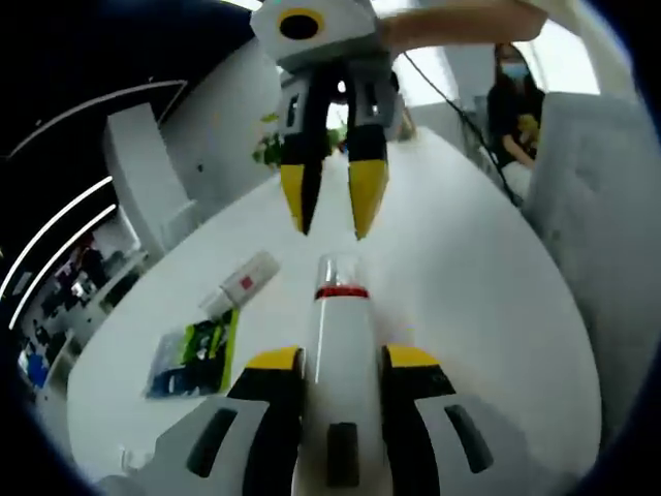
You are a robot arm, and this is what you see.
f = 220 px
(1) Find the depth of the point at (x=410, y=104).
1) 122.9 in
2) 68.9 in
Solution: 2
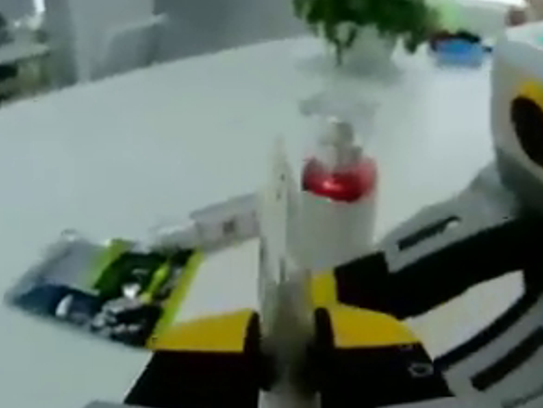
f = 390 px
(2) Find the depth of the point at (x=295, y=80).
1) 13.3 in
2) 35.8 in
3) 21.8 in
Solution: 2
